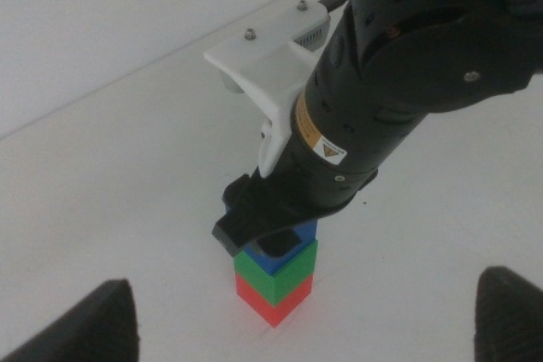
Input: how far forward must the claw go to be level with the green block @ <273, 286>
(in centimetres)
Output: About 27.5 cm along the axis.
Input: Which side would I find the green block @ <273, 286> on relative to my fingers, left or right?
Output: Should be left.
